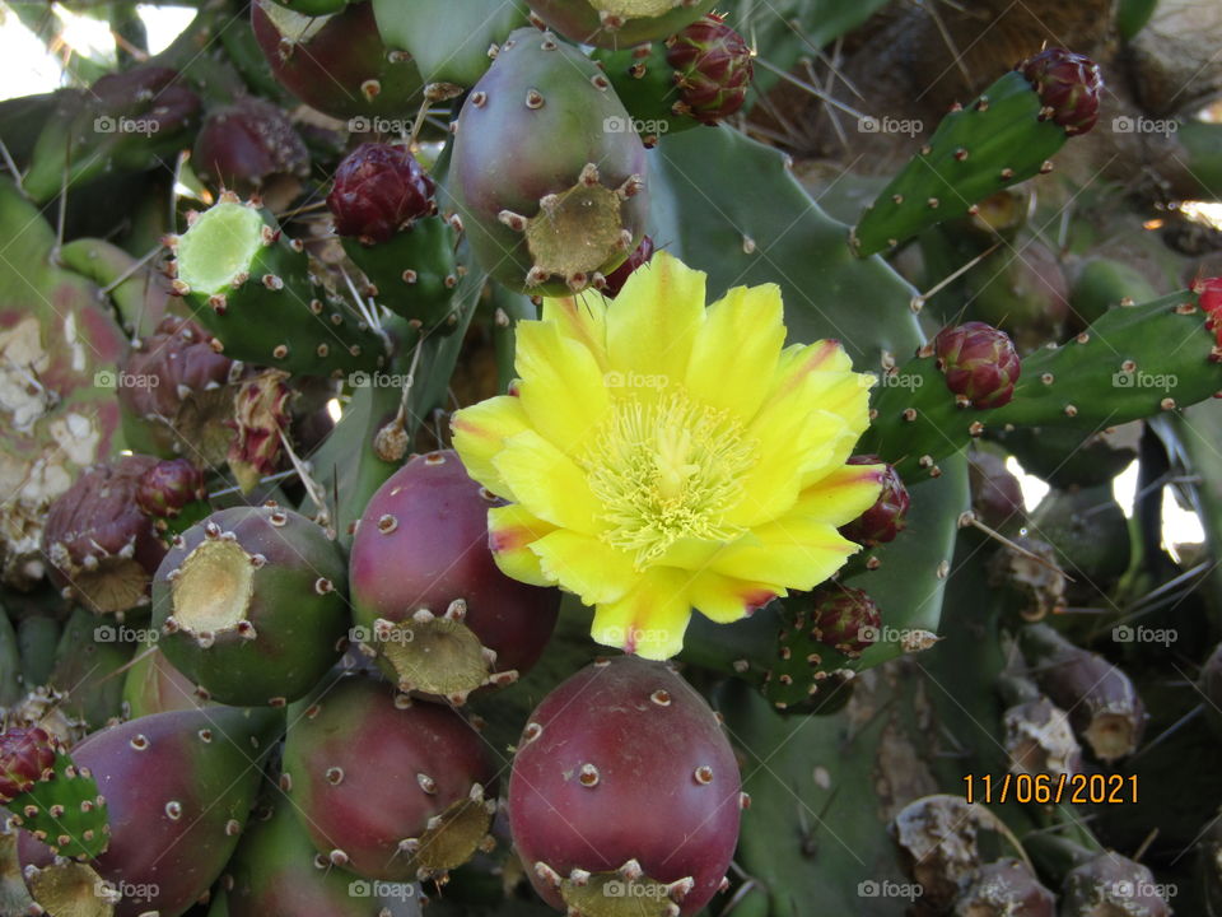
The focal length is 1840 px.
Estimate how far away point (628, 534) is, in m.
0.303
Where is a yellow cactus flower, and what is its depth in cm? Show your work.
Pixel: (671, 455)
Opposite edges: (461, 455), (881, 466)
Span in pixels = √((881 - 461)² + (466 - 455)²) = 420 px
Physical span ≈ 7.0 cm
Depth = focal length × physical span / span in pixels = 1840 × 7.0 / 420 = 30.7 cm
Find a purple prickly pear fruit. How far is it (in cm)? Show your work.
Pixel: (547, 168)
Opposite edges: (527, 28), (565, 293)
Span in pixels = √((565 - 527)² + (293 - 28)²) = 268 px
Physical span ≈ 4.3 cm
Depth = focal length × physical span / span in pixels = 1840 × 4.3 / 268 = 29.5 cm
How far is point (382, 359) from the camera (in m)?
0.362
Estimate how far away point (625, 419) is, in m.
0.315
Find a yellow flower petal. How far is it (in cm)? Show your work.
Pixel: (737, 350)
Opposite edges: (717, 408), (760, 287)
Span in pixels = √((760 - 717)² + (408 - 287)²) = 128 px
Physical span ≈ 2.2 cm
Depth = focal length × physical span / span in pixels = 1840 × 2.2 / 128 = 31.6 cm
